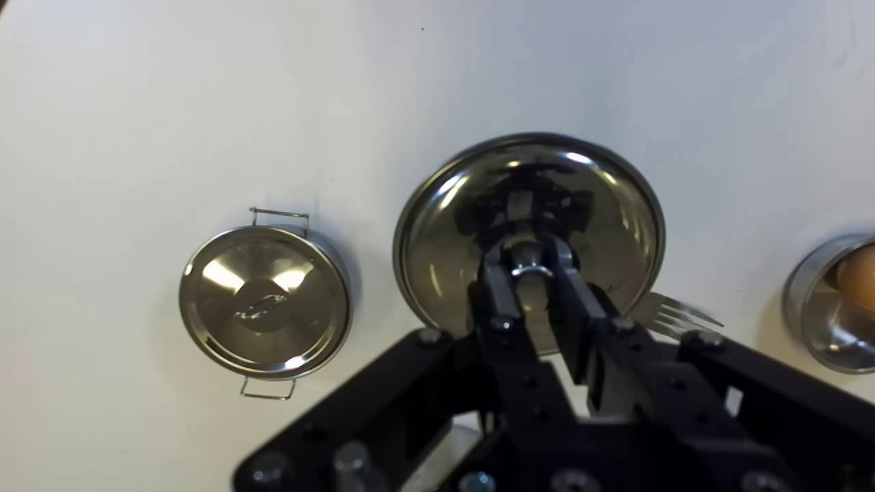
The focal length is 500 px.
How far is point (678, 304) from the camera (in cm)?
35.0
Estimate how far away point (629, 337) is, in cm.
12.4
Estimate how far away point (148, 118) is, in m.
0.315
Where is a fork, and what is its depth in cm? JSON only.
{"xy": [666, 316], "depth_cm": 35.0}
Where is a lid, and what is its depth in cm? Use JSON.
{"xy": [545, 180], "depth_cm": 18.6}
